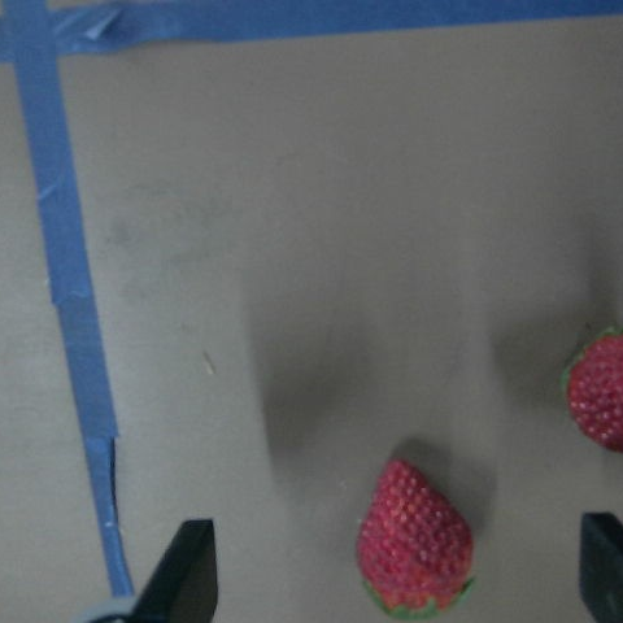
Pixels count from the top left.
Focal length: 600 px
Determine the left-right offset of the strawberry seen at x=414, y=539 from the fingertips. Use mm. Right: 5 mm.
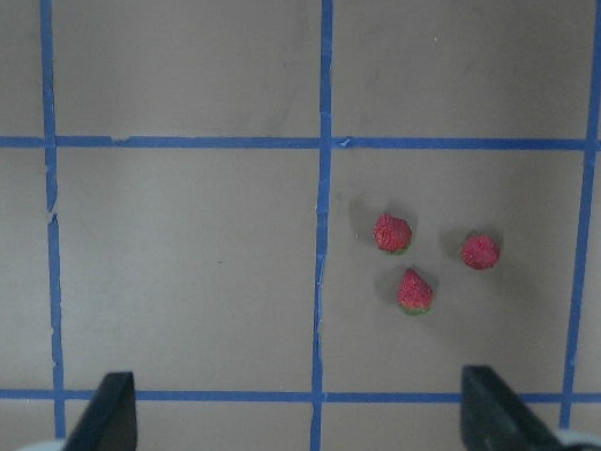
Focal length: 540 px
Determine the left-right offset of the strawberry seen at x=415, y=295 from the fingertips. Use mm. Right: 125 mm.
